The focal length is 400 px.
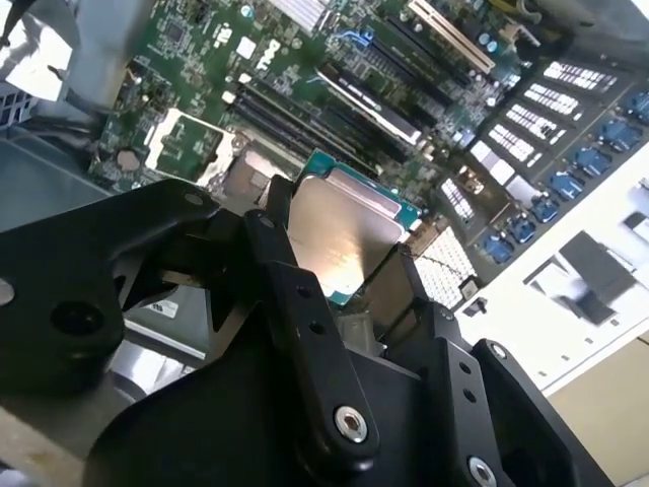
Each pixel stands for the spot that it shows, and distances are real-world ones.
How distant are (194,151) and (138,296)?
1.003 ft

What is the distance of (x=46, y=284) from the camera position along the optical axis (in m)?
0.063

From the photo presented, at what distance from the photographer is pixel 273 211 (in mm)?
122

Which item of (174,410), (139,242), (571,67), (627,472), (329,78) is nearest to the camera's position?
(174,410)

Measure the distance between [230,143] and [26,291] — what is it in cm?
31.8

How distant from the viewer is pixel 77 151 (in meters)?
0.390

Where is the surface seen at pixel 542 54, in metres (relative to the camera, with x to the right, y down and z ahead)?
(0.153, -0.132, 0.279)

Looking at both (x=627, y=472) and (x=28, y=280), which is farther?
(x=627, y=472)

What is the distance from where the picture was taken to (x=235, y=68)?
337 mm

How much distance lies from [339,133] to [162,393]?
328 mm

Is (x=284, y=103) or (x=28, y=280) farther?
(x=284, y=103)

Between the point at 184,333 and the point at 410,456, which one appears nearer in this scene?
the point at 410,456

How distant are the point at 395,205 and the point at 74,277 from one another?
10.1 cm

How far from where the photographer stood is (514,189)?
0.290 meters

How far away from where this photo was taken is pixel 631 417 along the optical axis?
6.614 feet

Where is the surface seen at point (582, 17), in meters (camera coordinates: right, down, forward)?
(0.157, -0.137, 0.241)

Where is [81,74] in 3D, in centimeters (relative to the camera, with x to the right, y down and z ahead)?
(-21.5, -14.9, 35.2)

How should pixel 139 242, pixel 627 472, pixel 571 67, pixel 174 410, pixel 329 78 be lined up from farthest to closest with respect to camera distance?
1. pixel 627 472
2. pixel 571 67
3. pixel 329 78
4. pixel 139 242
5. pixel 174 410

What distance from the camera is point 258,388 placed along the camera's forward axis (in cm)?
7.0

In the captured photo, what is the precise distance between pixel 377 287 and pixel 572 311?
47.9 centimetres

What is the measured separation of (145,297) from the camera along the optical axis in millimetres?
96

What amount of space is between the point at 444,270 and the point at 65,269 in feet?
1.002

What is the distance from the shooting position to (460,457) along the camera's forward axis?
0.066m
